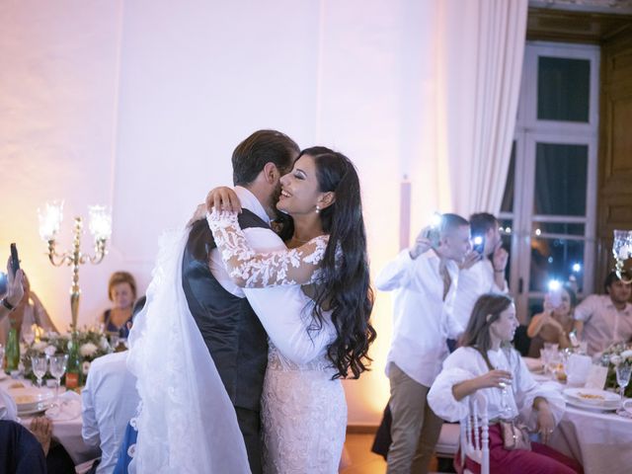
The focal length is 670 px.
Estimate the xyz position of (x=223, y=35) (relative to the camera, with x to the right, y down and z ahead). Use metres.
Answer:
(-0.75, -1.65, 5.48)

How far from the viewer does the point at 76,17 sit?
537 cm

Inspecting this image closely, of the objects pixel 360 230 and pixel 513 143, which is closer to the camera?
pixel 360 230

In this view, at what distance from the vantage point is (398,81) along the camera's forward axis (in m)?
5.52

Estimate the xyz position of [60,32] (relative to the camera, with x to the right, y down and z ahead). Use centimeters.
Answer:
(-204, -164, 537)

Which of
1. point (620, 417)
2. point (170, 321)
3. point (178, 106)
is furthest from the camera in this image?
point (178, 106)

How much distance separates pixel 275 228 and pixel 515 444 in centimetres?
170

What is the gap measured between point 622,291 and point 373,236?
6.47 feet

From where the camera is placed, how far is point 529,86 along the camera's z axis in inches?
251

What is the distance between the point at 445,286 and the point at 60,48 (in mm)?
3601

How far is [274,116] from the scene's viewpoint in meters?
5.47

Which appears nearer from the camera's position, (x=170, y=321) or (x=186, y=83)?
(x=170, y=321)

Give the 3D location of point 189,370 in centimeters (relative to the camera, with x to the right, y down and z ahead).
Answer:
(-35, 37, 187)

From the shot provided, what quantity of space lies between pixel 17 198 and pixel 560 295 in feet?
14.0

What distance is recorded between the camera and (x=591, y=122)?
21.0ft

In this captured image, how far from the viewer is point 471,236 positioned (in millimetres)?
4844

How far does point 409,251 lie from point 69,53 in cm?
336

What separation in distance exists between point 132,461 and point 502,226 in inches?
196

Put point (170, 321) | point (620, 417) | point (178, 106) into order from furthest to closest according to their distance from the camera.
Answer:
1. point (178, 106)
2. point (620, 417)
3. point (170, 321)

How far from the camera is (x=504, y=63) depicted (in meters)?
5.62

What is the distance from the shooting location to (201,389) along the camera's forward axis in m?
1.87

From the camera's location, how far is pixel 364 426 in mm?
5398

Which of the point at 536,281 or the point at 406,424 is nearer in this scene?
the point at 406,424
